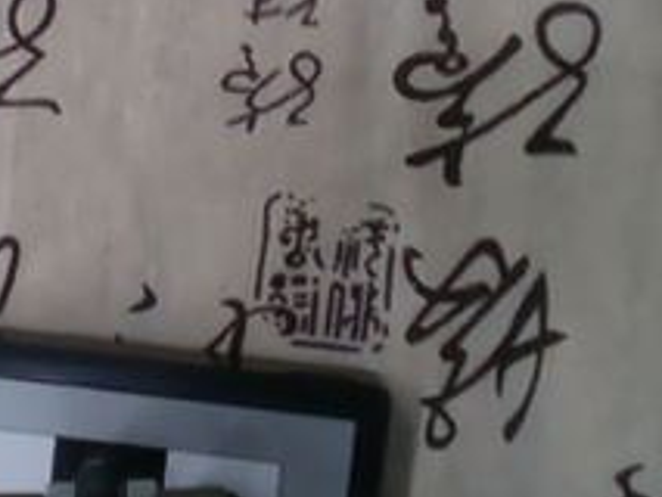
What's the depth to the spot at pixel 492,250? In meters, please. It's 0.294 m away.
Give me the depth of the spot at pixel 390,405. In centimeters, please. Its depth is about 29.1 cm.
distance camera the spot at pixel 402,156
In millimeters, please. Depth: 289 mm.
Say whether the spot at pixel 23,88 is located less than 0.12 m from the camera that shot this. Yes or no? no
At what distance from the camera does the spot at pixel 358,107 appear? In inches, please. 11.3 in, roughly.
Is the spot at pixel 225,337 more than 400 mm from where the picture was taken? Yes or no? no
